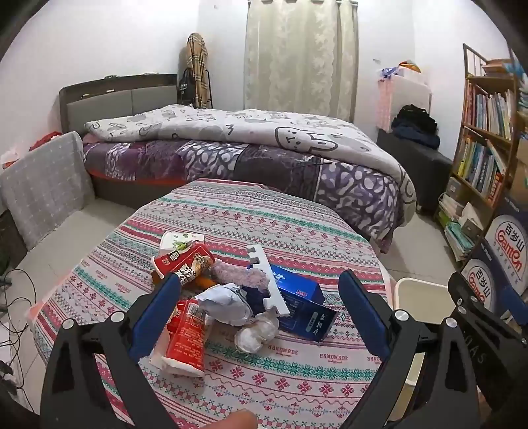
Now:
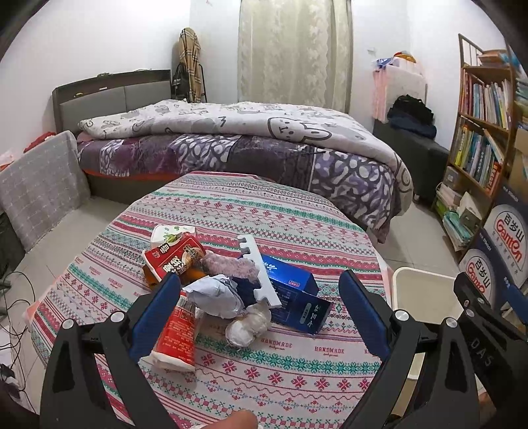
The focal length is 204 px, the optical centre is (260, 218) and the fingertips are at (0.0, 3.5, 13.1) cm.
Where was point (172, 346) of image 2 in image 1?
[183, 352]
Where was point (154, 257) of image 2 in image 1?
[163, 264]
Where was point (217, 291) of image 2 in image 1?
[230, 300]
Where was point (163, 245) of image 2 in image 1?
[173, 253]
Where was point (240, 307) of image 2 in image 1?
[249, 315]
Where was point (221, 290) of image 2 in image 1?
[233, 299]
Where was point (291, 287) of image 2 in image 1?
[299, 296]
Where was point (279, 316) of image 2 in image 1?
[286, 324]
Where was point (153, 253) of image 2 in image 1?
[162, 261]
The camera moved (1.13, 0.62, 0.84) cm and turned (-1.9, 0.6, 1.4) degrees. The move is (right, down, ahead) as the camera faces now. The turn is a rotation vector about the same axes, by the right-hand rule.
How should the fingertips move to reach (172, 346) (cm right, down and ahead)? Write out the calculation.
Match in image 1: (183, 352)
Lens distortion: too large to triangulate
Estimated depth: about 17.3 cm
Right of the camera: about -9.5 cm
Down from the camera: about 13.8 cm
Offset = (right, down, depth) - fingertips = (-9.5, 13.8, 17.3) - (0.0, 3.5, 13.1) = (-9.5, 10.3, 4.2) cm
Is that point where the fingertips would close? no
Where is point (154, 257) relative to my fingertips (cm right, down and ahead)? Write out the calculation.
Match in image 1: (163, 264)
Lens distortion: too large to triangulate
Estimated depth: about 27.6 cm
Right of the camera: about -16.1 cm
Down from the camera: about 5.9 cm
Offset = (right, down, depth) - fingertips = (-16.1, 5.9, 27.6) - (0.0, 3.5, 13.1) = (-16.1, 2.4, 14.5) cm
Is that point where the fingertips would close? no
